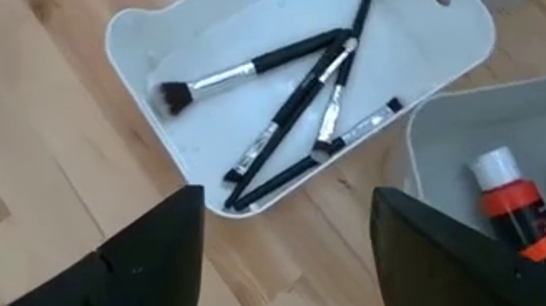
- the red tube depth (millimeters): 338
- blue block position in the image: Can't see any blue block.
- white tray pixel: <463, 20>
